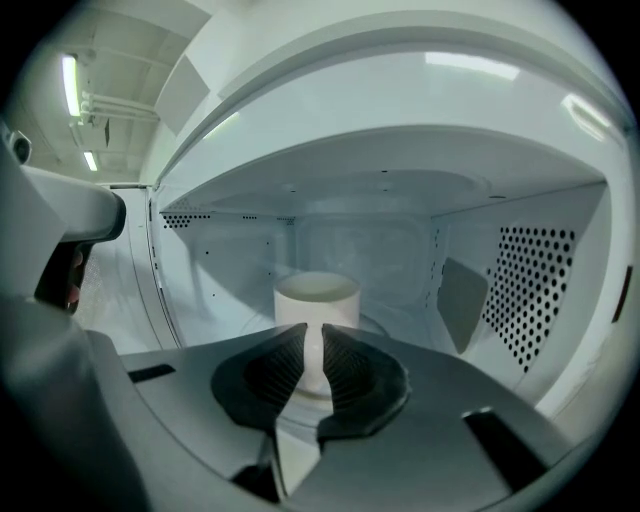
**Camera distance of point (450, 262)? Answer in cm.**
15.5 centimetres

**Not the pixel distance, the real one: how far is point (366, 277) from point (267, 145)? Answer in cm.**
28.8 centimetres

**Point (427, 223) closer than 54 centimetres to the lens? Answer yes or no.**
Yes

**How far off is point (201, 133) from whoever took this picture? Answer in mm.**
56 millimetres

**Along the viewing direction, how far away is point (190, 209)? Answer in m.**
0.129 metres

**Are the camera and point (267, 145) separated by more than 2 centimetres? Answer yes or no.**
Yes

